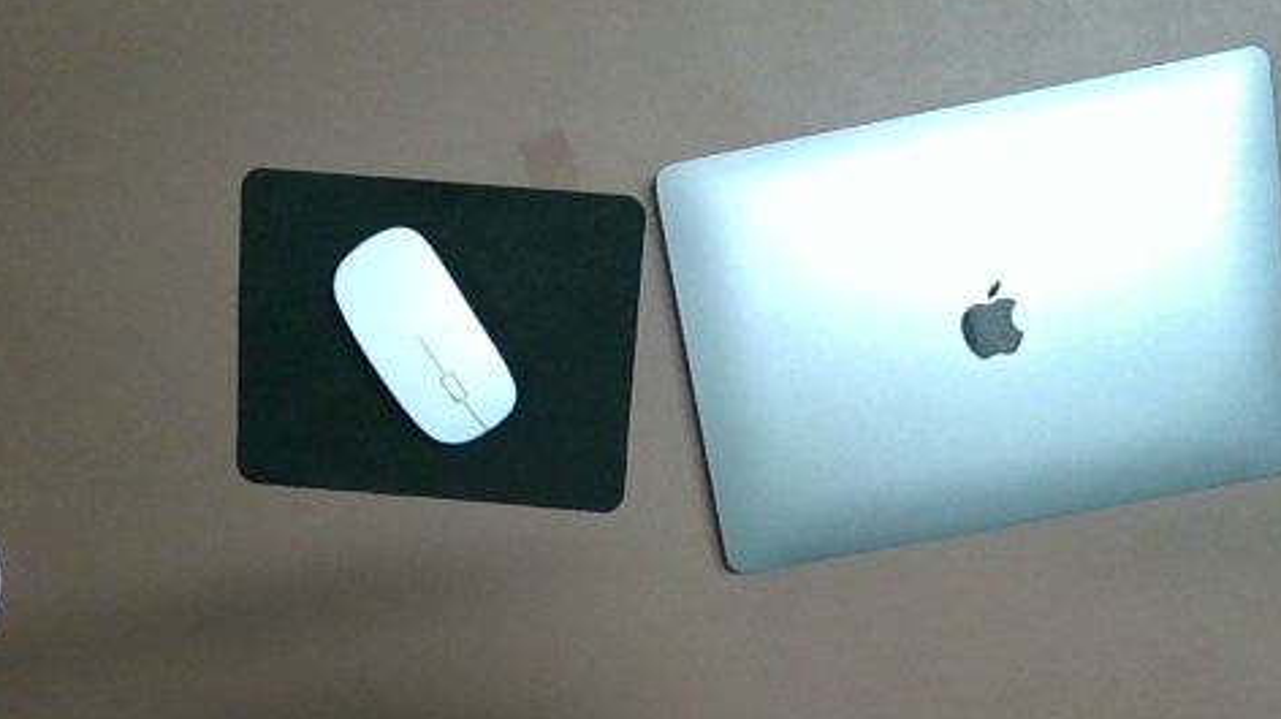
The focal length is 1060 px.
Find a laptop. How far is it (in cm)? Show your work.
Pixel: (1002, 310)
Edge pixels: (958, 107), (1035, 518)
Size in the image = sqrt((1035 - 958)^2 + (518 - 107)^2) = 418 px
Real size ≈ 21.0 cm
Distance from the camera = focal length * real size / size in the image = 1060 * 21.0 / 418 = 53.3 cm
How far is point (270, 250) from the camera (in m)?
0.539
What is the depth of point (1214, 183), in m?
0.514
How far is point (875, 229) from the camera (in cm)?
52.2
